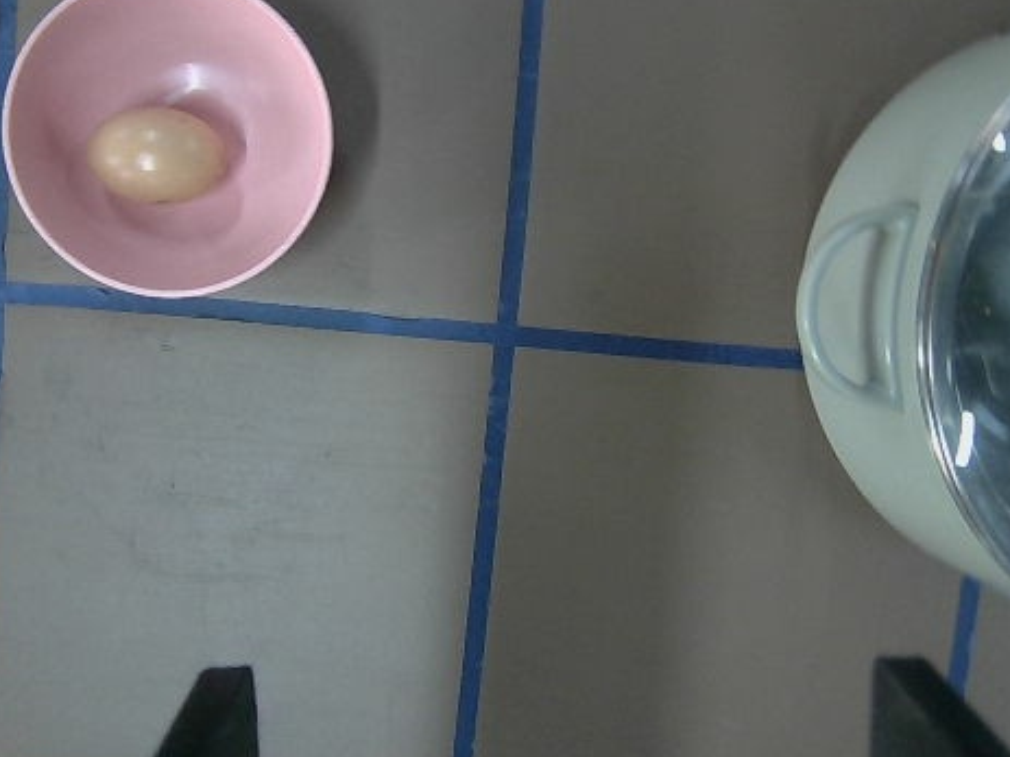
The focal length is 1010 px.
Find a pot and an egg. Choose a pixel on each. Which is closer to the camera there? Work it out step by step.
Pot: pixel (987, 145), depth: about 34.4 cm
Egg: pixel (153, 155), depth: about 43.4 cm
Compare the depths: 34.4 < 43.4
Closer: pot
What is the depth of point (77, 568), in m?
0.484
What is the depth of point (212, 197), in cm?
46.7
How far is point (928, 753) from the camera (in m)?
0.126
